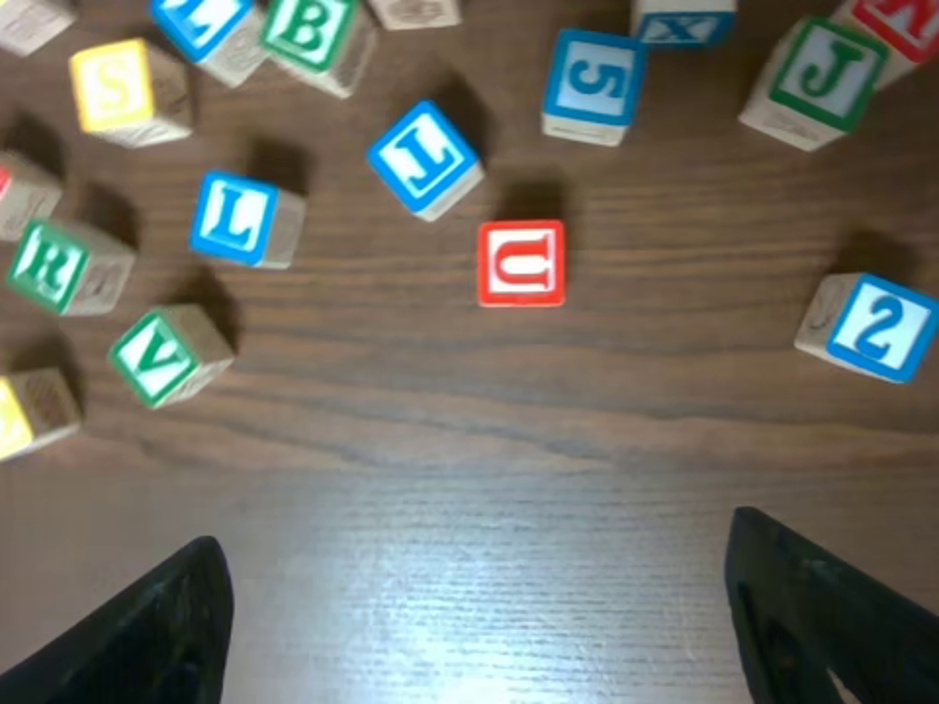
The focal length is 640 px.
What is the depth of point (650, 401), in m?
0.254
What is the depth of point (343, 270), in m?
0.266
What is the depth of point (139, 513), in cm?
29.0
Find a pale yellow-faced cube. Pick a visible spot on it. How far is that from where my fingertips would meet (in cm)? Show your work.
Where the fingertips would meet: pixel (457, 582), depth: about 9.5 cm
Pale yellow-faced cube: pixel (134, 100), depth: about 24.1 cm
Forward = object depth - fingertip depth = 24.1 - 9.5 = 14.6 cm
Right of the fingertips: about -12.4 cm
Down from the fingertips: about -13.0 cm
Total distance = sqrt(forward^2 + right^2 + down^2) = sqrt(14.6^2 + (-12.4)^2 + (-13.0)^2) = 23.1 cm
